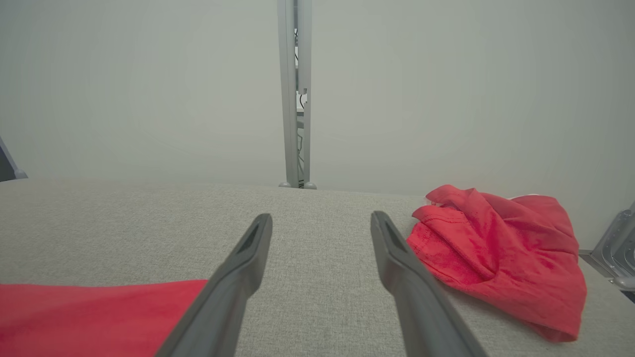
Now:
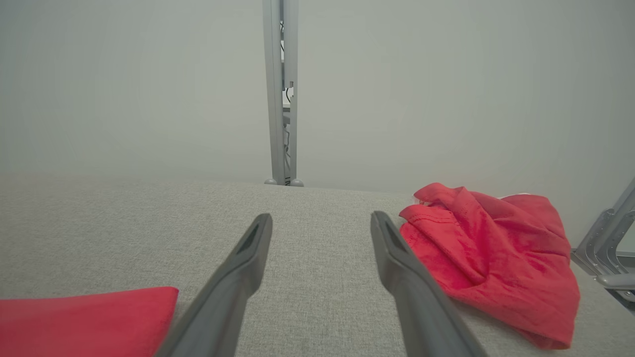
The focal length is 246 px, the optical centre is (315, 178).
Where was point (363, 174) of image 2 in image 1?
[375, 177]
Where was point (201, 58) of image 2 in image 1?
[219, 68]
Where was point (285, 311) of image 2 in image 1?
[307, 303]
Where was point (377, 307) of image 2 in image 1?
[393, 301]
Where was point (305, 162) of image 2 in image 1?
[318, 166]
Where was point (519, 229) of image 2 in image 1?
[528, 228]
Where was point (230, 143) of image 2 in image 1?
[246, 148]
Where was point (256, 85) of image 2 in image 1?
[271, 92]
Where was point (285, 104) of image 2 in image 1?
[298, 108]
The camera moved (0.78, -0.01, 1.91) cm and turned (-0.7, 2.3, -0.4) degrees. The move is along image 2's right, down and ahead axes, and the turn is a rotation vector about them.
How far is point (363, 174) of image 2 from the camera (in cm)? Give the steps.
In image 1: (375, 177)
Lens distortion: small
With the camera's turn undone = (375, 177) rotated by (0.7, -2.3, 0.4) degrees = (365, 174)
Shift in x = 365 - 363 = 2 px, too small to triangulate
Depth by eye: about 67.7 cm
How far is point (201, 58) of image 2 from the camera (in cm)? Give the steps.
In image 1: (219, 68)
Lens distortion: small
With the camera's turn undone = (219, 68) rotated by (0.7, -2.3, 0.4) degrees = (208, 62)
Shift in x = 208 - 201 = 7 px, too small to triangulate
Depth by eye: about 56.5 cm
